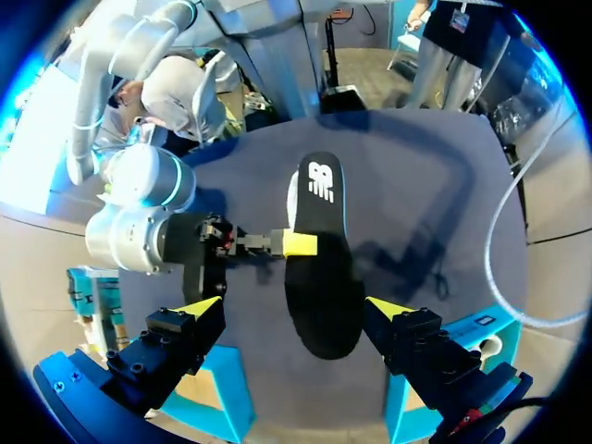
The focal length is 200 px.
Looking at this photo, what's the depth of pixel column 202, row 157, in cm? About 59.0 cm.
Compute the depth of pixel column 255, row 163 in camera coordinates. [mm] About 535 mm.
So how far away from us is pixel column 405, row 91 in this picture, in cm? About 125.4 cm.
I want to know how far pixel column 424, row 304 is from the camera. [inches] About 14.9 in.
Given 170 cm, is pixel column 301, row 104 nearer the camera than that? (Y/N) Y.
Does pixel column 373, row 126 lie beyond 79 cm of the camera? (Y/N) N.
